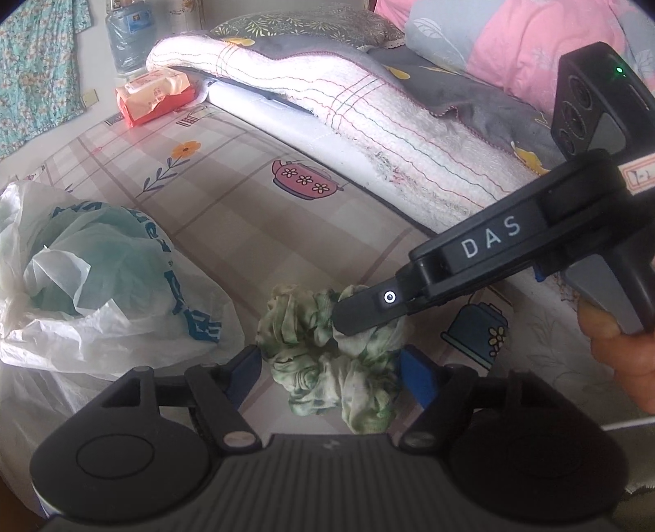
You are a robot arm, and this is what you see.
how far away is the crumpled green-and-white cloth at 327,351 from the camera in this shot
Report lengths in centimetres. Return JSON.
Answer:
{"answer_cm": 14.5}
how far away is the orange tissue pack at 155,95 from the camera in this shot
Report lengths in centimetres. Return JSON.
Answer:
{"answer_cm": 33.5}
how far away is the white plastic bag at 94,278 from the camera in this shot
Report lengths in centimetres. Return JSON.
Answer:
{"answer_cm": 10.9}
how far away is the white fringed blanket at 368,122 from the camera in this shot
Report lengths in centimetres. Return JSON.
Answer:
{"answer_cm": 25.1}
